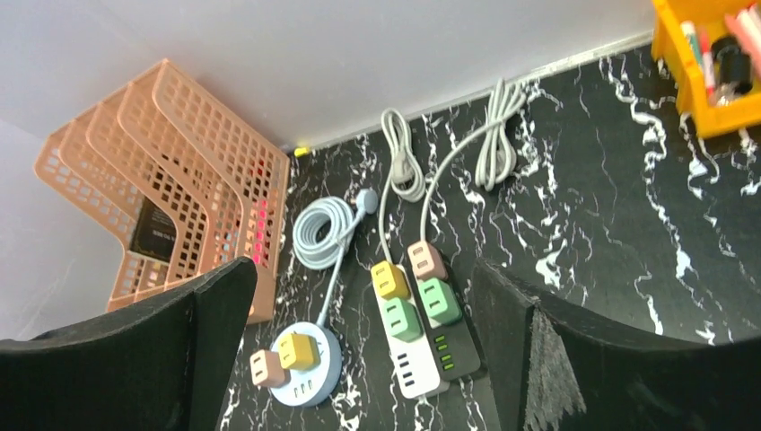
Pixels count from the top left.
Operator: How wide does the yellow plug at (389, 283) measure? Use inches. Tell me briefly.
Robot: I'd say 1.5 in.
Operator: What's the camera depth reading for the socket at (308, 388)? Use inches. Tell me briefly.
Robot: Approximately 19.7 in.
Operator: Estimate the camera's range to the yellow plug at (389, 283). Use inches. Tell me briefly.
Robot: The camera is 17.8 in from the yellow plug at (389, 283).
